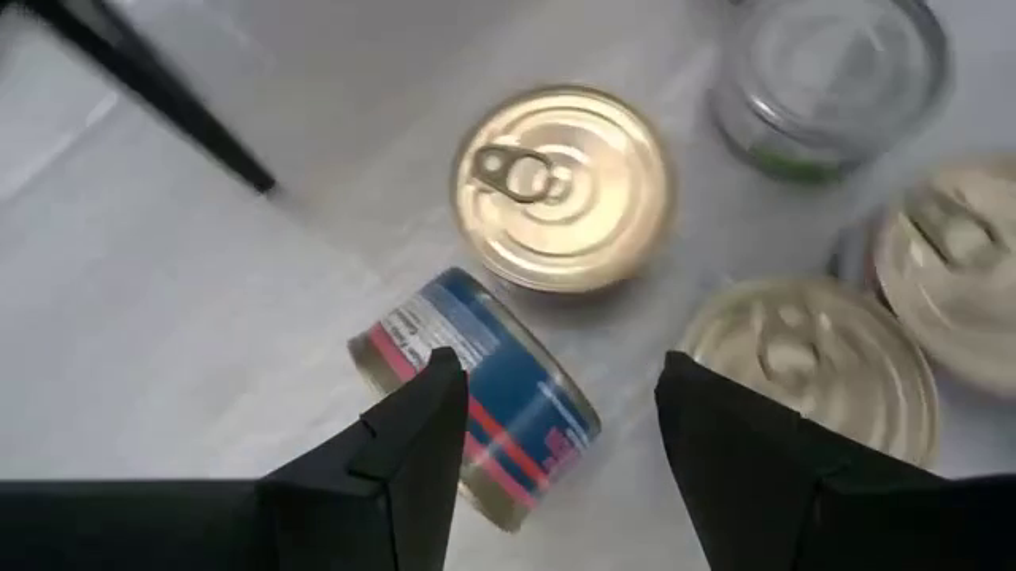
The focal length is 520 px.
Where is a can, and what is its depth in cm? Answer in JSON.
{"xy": [562, 192], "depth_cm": 20.4}
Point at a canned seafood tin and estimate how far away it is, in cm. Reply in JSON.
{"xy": [534, 421], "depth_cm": 14.9}
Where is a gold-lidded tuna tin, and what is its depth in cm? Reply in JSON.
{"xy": [796, 335], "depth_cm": 18.2}
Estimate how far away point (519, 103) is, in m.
0.21
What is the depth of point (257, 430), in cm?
23.5
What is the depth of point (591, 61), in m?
0.26
